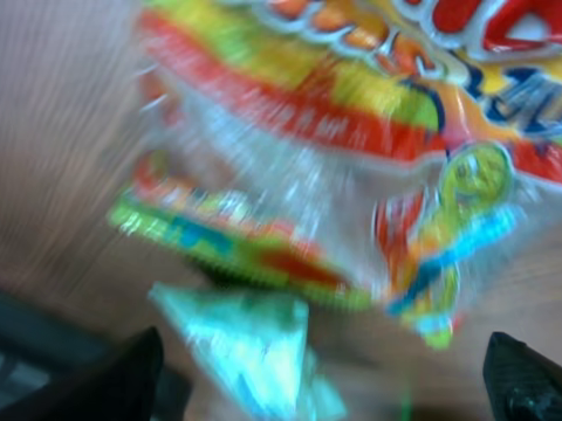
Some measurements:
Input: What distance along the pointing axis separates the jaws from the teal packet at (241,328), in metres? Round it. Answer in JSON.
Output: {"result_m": 0.06}
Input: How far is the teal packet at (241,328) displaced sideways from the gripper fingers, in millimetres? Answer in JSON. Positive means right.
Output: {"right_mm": -38}
